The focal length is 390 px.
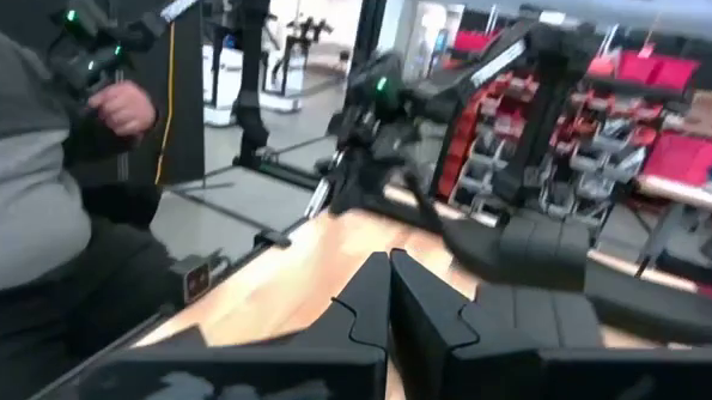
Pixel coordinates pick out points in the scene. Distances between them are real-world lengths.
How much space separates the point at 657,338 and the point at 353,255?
404 mm

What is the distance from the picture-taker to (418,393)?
0.077 metres

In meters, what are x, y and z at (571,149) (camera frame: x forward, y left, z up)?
(1.799, -0.996, 0.235)

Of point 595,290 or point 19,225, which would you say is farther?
point 19,225

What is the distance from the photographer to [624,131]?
1706 mm

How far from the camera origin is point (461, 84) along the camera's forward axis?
1.808 ft

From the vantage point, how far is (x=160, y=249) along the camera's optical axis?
854 millimetres

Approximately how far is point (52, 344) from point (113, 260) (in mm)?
179

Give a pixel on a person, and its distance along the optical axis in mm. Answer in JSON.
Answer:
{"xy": [36, 199], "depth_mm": 601}

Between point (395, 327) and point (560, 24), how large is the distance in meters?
0.652

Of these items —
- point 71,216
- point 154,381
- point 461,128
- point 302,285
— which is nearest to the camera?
point 154,381

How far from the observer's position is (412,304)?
78 mm

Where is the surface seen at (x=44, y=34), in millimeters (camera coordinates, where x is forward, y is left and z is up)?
(1623, 1336, 711)

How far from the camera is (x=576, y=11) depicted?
340.3 cm

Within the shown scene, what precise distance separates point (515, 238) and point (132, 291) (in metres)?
0.717

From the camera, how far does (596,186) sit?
1.756m

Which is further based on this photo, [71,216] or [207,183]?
[207,183]

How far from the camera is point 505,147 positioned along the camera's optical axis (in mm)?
1977
